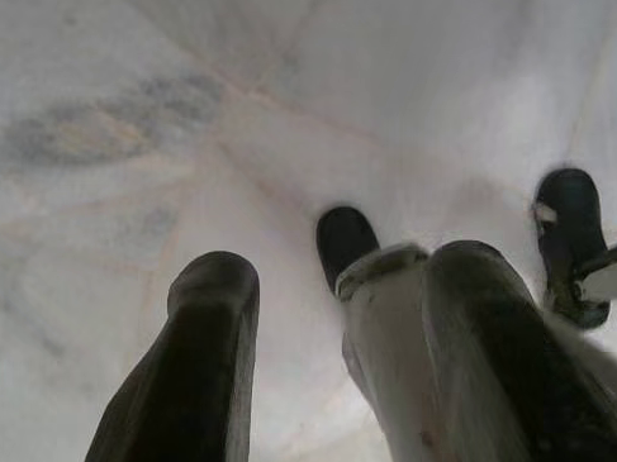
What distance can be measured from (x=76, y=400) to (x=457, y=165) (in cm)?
53.0

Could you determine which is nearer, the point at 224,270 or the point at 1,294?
the point at 224,270

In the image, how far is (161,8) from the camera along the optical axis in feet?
1.88

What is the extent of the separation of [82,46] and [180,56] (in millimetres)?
110

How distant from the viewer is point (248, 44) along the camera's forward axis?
22.70 inches

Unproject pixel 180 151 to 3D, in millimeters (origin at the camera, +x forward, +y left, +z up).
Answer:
(586, 145, 90)

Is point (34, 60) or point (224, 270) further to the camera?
point (34, 60)

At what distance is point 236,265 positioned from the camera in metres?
0.10

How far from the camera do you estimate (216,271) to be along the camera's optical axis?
0.299 feet

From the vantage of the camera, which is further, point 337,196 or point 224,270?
point 337,196

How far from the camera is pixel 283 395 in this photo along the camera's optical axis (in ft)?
1.99

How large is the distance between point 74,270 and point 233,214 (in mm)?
199

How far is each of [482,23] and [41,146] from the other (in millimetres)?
514

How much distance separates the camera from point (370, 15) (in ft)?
1.89

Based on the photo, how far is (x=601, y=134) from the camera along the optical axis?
0.59 meters

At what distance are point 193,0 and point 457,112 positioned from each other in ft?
1.04

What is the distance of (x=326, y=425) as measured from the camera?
2.006ft

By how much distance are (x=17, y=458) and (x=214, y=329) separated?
0.70 metres

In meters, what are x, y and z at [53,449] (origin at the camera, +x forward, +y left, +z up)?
(0.617, 0.312, -0.269)

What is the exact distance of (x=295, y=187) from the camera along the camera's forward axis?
58.9cm

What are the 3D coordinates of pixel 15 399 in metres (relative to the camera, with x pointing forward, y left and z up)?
(0.612, 0.355, -0.204)
